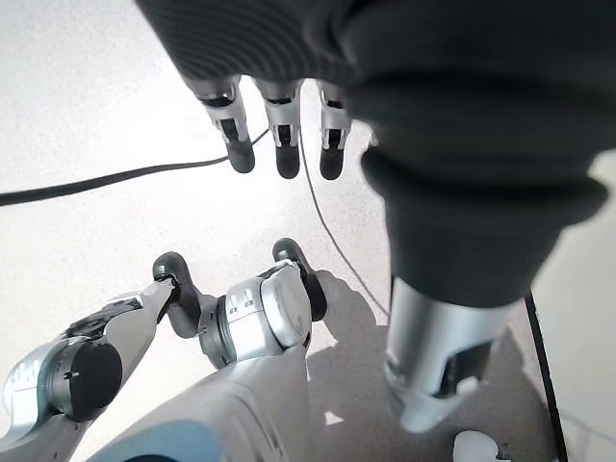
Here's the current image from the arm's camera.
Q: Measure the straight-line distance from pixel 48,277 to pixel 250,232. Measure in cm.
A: 50.2 cm
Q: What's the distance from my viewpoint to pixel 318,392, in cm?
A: 68.9 cm
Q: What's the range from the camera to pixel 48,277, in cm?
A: 71.7 cm
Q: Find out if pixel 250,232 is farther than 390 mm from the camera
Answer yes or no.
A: yes
